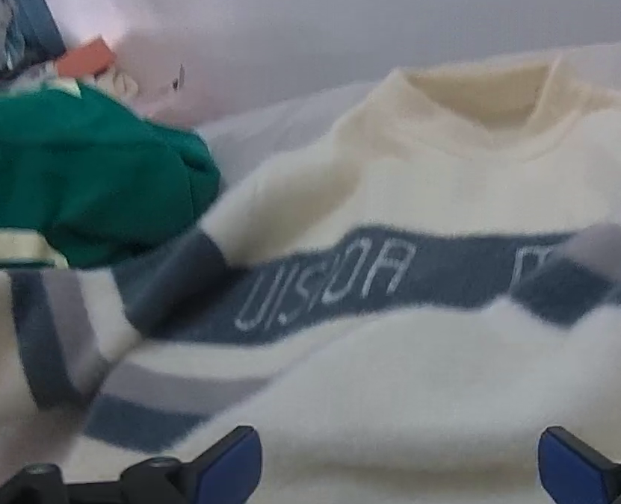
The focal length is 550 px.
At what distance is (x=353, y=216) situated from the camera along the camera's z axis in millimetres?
391

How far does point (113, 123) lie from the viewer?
534 millimetres

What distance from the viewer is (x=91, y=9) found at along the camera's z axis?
1746 mm

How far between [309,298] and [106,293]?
15.8cm

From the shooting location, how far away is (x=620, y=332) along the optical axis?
0.16 m

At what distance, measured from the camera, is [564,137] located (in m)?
0.37

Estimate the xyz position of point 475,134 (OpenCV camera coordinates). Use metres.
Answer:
(0.120, -0.090, 0.400)

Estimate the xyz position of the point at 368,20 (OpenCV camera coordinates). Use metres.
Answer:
(0.142, -0.646, 1.464)

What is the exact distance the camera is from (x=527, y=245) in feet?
0.94

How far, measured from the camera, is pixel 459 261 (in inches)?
11.56

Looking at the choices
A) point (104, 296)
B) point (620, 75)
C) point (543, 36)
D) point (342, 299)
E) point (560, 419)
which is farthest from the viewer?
point (543, 36)

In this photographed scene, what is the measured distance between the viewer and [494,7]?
131.4 centimetres

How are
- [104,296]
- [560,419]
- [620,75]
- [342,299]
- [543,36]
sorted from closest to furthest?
[560,419] < [342,299] < [104,296] < [620,75] < [543,36]

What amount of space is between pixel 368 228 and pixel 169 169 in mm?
272

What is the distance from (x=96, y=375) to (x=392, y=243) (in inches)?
8.41

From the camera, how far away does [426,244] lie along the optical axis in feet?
1.04

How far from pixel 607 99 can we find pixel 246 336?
31.0 cm

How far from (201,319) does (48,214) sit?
204mm

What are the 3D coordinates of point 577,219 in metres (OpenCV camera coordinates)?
(0.149, -0.021, 0.292)

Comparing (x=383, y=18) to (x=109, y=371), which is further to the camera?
(x=383, y=18)

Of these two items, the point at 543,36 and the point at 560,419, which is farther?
the point at 543,36

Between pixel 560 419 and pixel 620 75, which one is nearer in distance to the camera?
pixel 560 419

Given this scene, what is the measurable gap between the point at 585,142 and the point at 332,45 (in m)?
1.31
